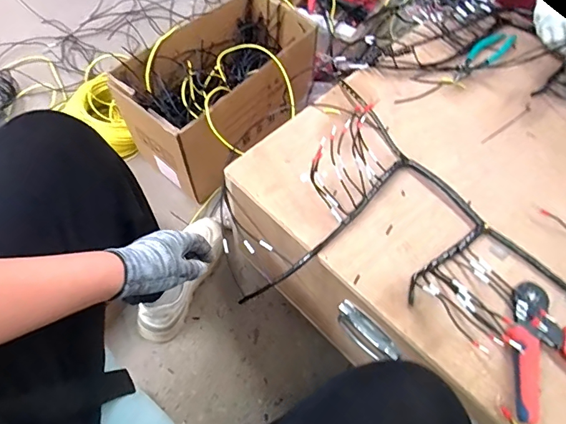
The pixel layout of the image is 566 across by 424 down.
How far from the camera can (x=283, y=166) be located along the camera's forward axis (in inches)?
25.79

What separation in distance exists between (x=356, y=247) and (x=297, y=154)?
0.176m

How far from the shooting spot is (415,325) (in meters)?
0.536

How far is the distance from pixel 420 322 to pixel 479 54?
0.505 metres

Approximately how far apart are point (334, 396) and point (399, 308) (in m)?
0.203

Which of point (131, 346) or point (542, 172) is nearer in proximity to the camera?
point (542, 172)

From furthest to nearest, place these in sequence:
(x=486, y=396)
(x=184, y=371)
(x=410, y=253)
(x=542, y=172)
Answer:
1. (x=184, y=371)
2. (x=542, y=172)
3. (x=410, y=253)
4. (x=486, y=396)

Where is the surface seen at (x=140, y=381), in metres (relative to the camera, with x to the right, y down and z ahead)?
(-0.252, 0.299, 0.767)

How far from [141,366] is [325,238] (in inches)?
17.20

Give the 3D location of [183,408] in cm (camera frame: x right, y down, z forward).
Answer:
(-17.2, 34.2, 75.5)

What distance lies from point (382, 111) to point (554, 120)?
0.282m

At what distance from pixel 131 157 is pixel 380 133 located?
60.9cm

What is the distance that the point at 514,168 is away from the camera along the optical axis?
2.139 ft

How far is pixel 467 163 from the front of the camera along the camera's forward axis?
65.8 centimetres

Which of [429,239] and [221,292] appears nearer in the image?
[429,239]

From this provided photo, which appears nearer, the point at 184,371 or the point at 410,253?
the point at 410,253

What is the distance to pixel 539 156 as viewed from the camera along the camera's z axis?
0.663 metres

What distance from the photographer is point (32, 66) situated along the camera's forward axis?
111.4cm

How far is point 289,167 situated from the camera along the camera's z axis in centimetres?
65.4

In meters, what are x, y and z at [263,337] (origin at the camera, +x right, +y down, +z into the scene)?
(-0.036, 0.237, 0.819)

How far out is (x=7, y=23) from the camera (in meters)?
1.273

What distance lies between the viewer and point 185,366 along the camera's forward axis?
0.787 m

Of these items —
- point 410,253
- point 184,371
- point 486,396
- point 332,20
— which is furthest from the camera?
point 332,20
